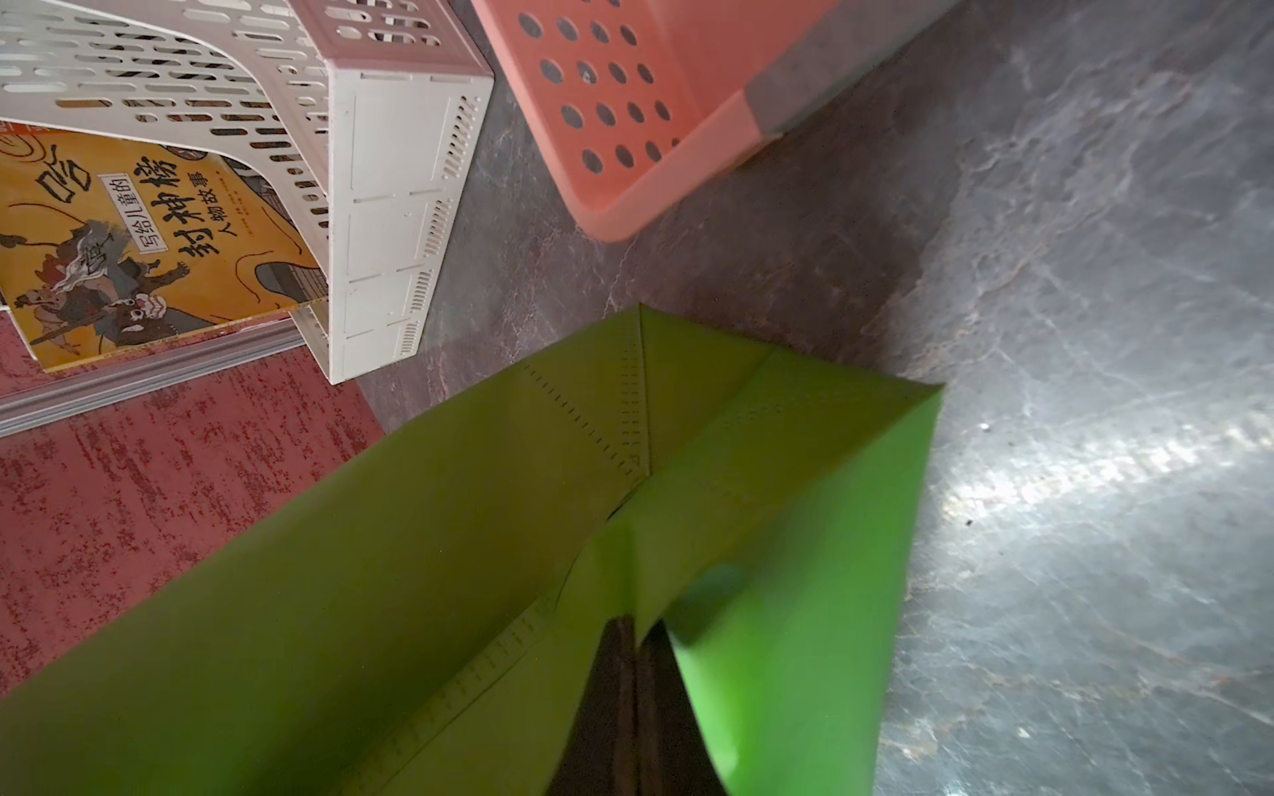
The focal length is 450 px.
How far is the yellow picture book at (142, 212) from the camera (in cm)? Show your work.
Real size ≈ 13.6 cm
Edge pixels: (124, 140), (175, 336)
Size in the image = √((175 - 124)² + (336 - 140)²) = 203 px
Depth = focal length · real size / size in the image = 450 · 13.6 / 203 = 30.1 cm
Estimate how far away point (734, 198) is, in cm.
19.5
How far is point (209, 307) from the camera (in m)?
0.299
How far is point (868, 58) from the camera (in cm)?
8.3
